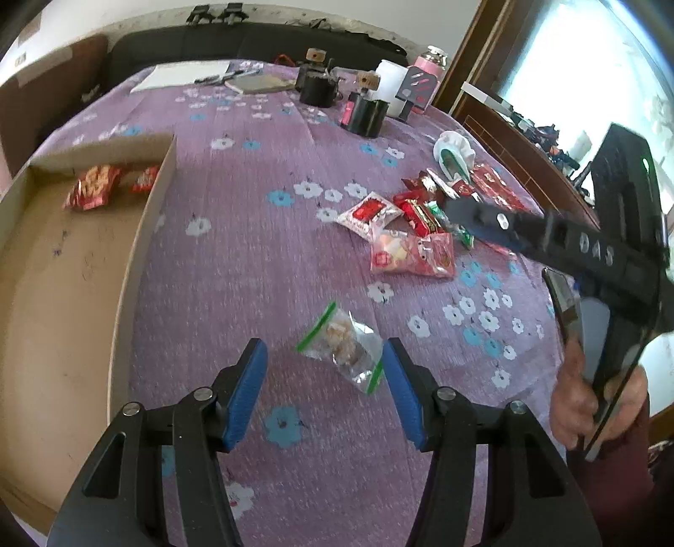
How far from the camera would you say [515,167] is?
81.7 cm

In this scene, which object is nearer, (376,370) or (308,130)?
(376,370)

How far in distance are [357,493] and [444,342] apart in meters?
0.123

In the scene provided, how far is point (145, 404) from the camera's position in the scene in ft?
0.333

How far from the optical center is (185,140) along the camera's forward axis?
0.229m

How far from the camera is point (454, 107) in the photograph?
1.183 metres

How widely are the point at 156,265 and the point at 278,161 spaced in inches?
6.17

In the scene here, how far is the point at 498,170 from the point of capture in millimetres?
411

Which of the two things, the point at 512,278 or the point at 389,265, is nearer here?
the point at 389,265

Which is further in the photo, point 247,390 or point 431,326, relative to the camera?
point 431,326

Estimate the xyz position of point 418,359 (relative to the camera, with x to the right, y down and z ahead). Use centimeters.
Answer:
(6.4, 5.7, 16.2)

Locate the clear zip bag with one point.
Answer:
(343, 347)

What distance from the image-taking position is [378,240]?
19.3 cm

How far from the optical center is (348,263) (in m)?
0.192

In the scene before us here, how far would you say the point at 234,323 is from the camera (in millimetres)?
144

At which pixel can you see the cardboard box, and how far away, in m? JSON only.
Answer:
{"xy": [139, 252], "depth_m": 0.124}

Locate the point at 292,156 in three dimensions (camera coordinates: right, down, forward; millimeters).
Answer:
(-33, -126, 253)

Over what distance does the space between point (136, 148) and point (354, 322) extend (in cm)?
23.5

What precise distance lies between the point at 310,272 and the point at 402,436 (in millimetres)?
125
